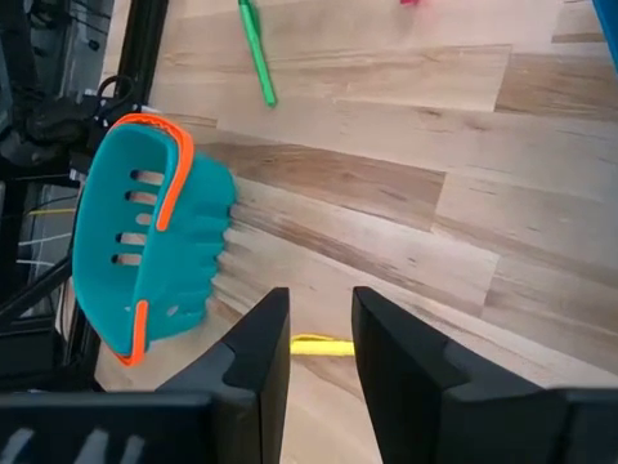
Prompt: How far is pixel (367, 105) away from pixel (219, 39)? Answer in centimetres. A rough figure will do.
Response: 24

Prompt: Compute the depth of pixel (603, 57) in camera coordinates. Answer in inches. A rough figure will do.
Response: 10

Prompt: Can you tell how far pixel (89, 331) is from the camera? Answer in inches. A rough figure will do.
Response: 24

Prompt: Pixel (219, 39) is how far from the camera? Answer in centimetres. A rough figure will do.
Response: 48

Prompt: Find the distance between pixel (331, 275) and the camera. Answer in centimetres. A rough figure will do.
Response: 35

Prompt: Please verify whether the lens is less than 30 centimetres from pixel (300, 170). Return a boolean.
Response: False

